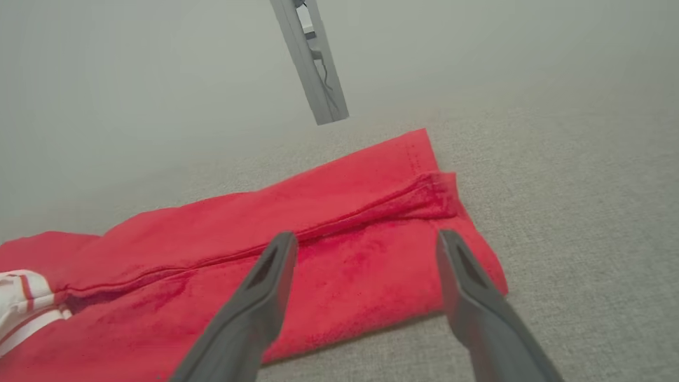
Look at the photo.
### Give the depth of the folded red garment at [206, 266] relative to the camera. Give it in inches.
8.4 in

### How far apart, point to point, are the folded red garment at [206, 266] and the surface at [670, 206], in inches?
10.4 in

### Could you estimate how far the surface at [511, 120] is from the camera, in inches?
11.1 in

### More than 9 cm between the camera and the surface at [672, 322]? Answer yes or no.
yes

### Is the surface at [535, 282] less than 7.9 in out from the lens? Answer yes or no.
yes

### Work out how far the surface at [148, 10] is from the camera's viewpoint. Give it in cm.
61.8 cm

